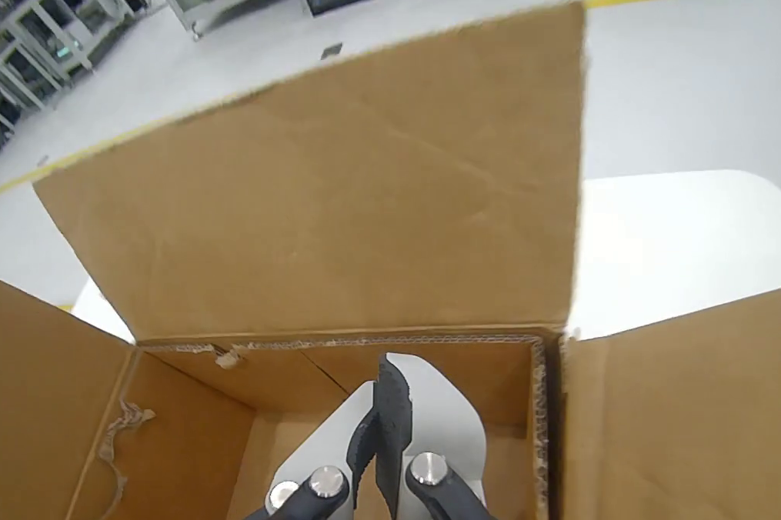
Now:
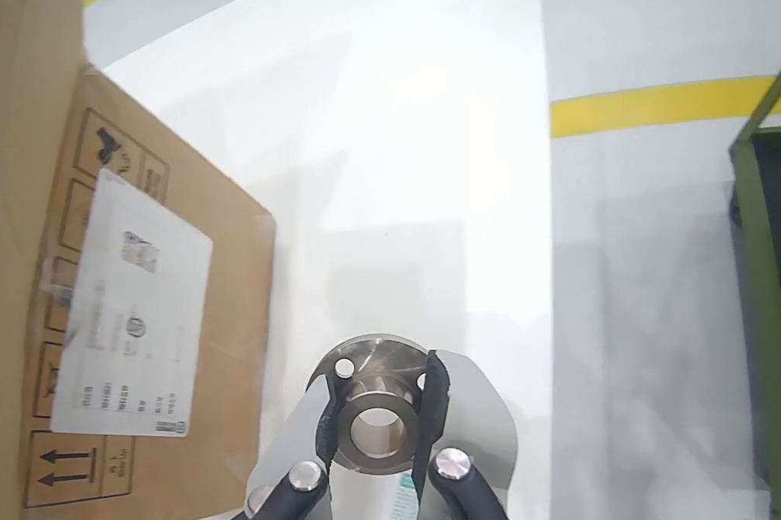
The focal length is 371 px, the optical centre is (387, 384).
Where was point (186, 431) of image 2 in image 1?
out of view
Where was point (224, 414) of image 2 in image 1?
out of view
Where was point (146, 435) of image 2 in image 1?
out of view
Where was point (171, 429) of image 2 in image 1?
out of view
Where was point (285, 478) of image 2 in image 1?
on the gripper
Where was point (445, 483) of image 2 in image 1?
on the gripper
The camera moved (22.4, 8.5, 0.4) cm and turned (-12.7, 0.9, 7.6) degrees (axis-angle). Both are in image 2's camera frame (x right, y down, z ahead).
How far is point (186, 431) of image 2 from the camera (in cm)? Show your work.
Match in image 1: out of view, so can't triangulate
Estimated depth ≈ 22.0 cm
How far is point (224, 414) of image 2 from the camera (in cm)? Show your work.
Match in image 1: out of view, so can't triangulate
Estimated depth ≈ 25.1 cm
